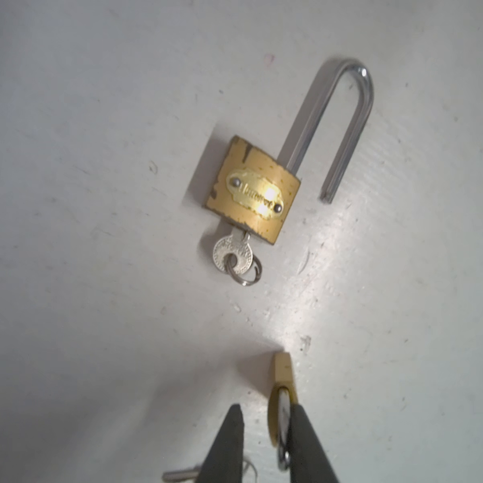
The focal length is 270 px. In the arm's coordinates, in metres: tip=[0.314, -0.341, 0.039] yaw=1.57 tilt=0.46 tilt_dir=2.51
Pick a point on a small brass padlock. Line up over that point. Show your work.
Small brass padlock: at (280, 376)
Going straight down, the gripper lands at: (244, 386)
Gap right in the picture: about 0.010 m
Gap up in the picture: about 0.011 m
Picture right, in the arm's axes = (cos(yaw), sin(yaw)) = (cos(1.57), sin(1.57)) = (0.001, 1.000)
Picture up, in the arm's axes = (-sin(yaw), cos(yaw)) = (-1.000, 0.001)
Move = gap right * picture right + gap up * picture up = 0.010 * (0.001, 1.000) + 0.011 * (-1.000, 0.001) = (-0.011, 0.010) m
New position = tip + move = (0.314, -0.341) + (-0.011, 0.010) = (0.303, -0.331) m
Length of the move = sqrt((-0.011)^2 + 0.010^2) = 0.015 m
Already lined up (within 0.02 m)? 0.015 < 0.02, so yes
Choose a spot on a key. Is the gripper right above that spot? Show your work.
Key: at (232, 248)
Going straight down, the gripper lands at: (244, 386)
Gap right in the picture: about -0.005 m
Gap up in the picture: about 0.056 m
Picture right, in the arm's axes = (cos(yaw), sin(yaw)) = (cos(1.57), sin(1.57)) = (0.001, 1.000)
Picture up, in the arm's axes = (-sin(yaw), cos(yaw)) = (-1.000, 0.001)
Move = gap right * picture right + gap up * picture up = -0.005 * (0.001, 1.000) + 0.056 * (-1.000, 0.001) = (-0.056, -0.005) m
New position = tip + move = (0.314, -0.341) + (-0.056, -0.005) = (0.258, -0.346) m
Length of the move = sqrt((-0.056)^2 + (-0.005)^2) = 0.056 m
Lined up (within 0.02 m)? 0.056 >= 0.02, so no
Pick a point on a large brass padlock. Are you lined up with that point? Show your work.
Large brass padlock: at (252, 190)
Going straight down, the gripper lands at: (244, 386)
Gap right in the picture: about 0.001 m
Gap up in the picture: about 0.075 m
Picture right, in the arm's axes = (cos(yaw), sin(yaw)) = (cos(1.57), sin(1.57)) = (0.001, 1.000)
Picture up, in the arm's axes = (-sin(yaw), cos(yaw)) = (-1.000, 0.001)
Move = gap right * picture right + gap up * picture up = 0.001 * (0.001, 1.000) + 0.075 * (-1.000, 0.001) = (-0.075, 0.001) m
New position = tip + move = (0.314, -0.341) + (-0.075, 0.001) = (0.239, -0.340) m
Length of the move = sqrt((-0.075)^2 + 0.001^2) = 0.075 m
Lined up (within 0.02 m)? 0.075 >= 0.02, so no
